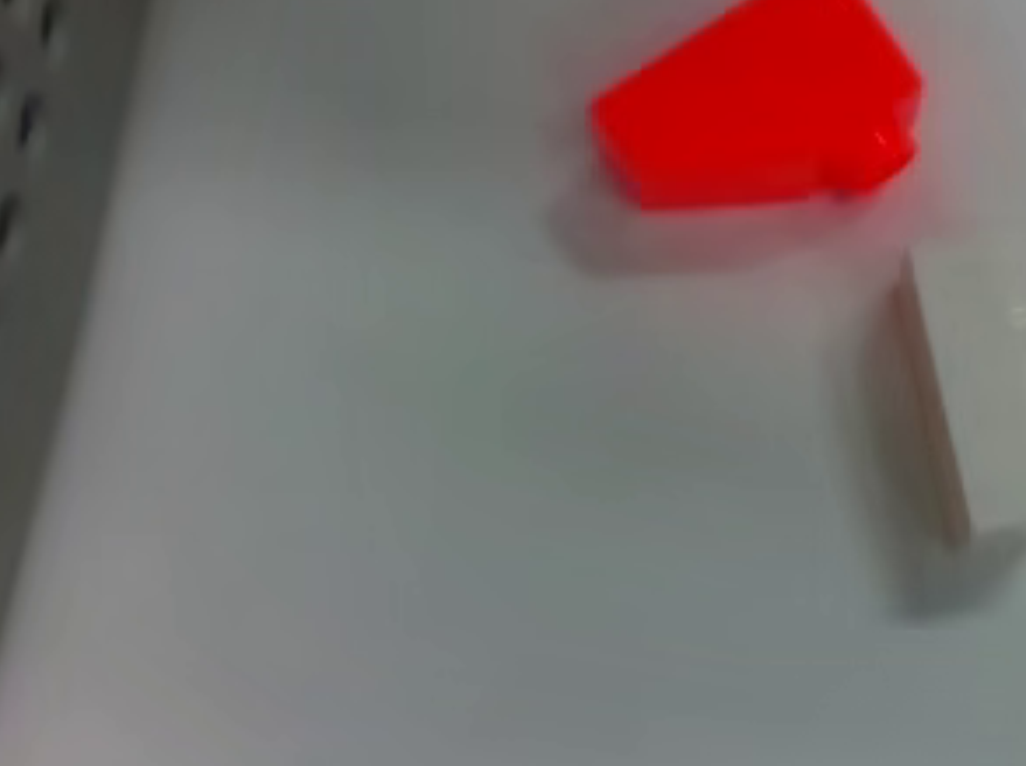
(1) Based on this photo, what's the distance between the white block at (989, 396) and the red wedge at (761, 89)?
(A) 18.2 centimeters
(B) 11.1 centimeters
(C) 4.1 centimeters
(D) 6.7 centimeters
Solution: C
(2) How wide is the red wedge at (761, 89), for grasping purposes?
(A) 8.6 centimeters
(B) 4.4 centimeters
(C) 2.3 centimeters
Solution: C
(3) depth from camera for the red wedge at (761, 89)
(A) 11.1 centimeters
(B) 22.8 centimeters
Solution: B
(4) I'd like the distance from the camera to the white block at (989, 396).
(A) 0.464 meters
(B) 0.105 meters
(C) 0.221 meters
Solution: C
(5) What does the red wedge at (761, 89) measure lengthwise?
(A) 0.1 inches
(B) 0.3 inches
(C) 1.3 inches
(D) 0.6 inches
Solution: C
